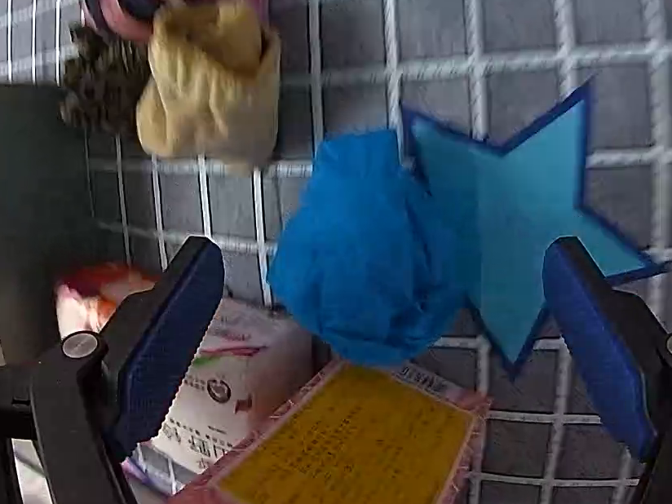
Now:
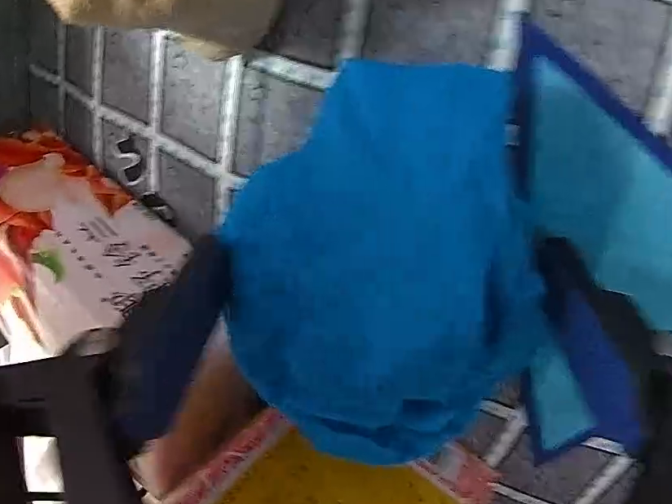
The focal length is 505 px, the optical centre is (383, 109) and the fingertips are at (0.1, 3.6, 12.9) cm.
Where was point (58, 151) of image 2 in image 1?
[134, 270]
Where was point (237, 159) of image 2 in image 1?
[268, 233]
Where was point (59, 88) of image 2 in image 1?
[123, 232]
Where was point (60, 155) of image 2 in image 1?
[137, 272]
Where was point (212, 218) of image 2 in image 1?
[259, 281]
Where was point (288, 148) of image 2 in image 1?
[296, 210]
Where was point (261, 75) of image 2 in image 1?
[274, 176]
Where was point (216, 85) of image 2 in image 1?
[247, 192]
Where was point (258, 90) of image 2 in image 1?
[273, 185]
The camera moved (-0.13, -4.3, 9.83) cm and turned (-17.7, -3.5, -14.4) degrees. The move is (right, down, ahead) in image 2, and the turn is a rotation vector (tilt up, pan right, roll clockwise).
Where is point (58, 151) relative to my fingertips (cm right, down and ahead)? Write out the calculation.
Match in image 1: (134, 270)
Lens distortion: significant, but it mostly cancels in the depth
With the camera's turn undone = (134, 270) rotated by (17.7, 3.5, 14.4) degrees = (167, 50)
Shift in x = 167 - 58 = 109 px
Pixels from centre = 167 - 383 = -216 px
Depth = (focal length * move right - pixels from centre * move ahead) / shift = (505 * (-0.13) - (-216) * 9.83) / 109 = (-65.65 - (-2123.28)) / 109 = 2057.63 / 109 = 18.9 cm
Right of the camera ~ -14.4 cm
Down from the camera ~ 1.8 cm
From the fingertips = (right, down, depth) - fingertips = (-14.4, 1.8, 18.9) - (0.1, 3.6, 12.9) = (-14.5, -1.8, 6.0) cm
Would the fingertips close on that exact spot? no
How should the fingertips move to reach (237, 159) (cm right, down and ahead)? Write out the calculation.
Match in image 1: (268, 233)
Lens distortion: small
With the camera's turn undone = (268, 233) rotated by (17.7, 3.5, 14.4) degrees = (295, 48)
Shift in y = 48 - 159 = -111 px
Pixels from centre = 48 - 109 = -61 px
Depth = (focal length * move down - pixels from centre * move ahead) / shift = (505 * (-4.3) - (-61) * 9.83) / (-111) = (-2171.5 - (-599.63)) / (-111) = -1571.87 / (-111) = 14.2 cm
Right of the camera = (x - centre x) * depth / focal length = (237 - 383) * 14.2 / 505 = -4.1 cm
Down from the camera = (y - centre y) * depth / focal length = (159 - 109) * 14.2 / 505 = 1.4 cm
From the fingertips = (right, down, depth) - fingertips = (-4.1, 1.4, 14.2) - (0.1, 3.6, 12.9) = (-4.2, -2.2, 1.3) cm
Would the fingertips close on that exact spot? no
